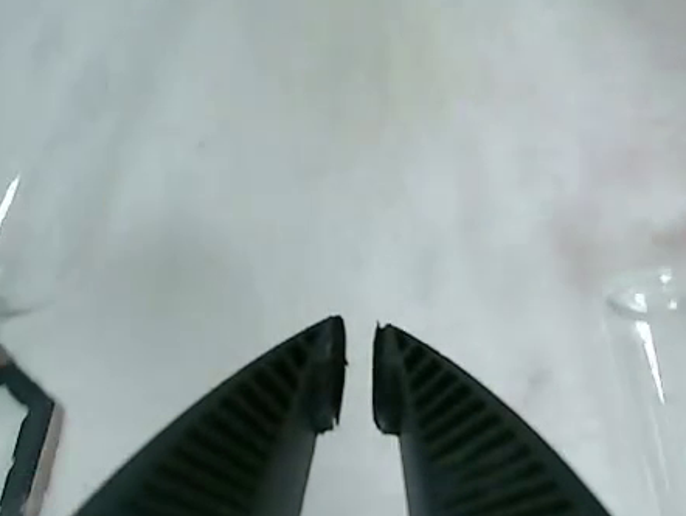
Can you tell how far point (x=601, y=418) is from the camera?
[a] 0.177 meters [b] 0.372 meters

[a]

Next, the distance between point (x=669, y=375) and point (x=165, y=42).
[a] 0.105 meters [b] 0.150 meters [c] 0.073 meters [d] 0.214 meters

[b]

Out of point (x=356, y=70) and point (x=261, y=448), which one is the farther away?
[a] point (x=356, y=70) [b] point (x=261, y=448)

[a]

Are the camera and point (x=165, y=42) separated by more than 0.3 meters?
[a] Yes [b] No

[b]

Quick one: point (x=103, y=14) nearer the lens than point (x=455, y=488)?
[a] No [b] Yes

[a]

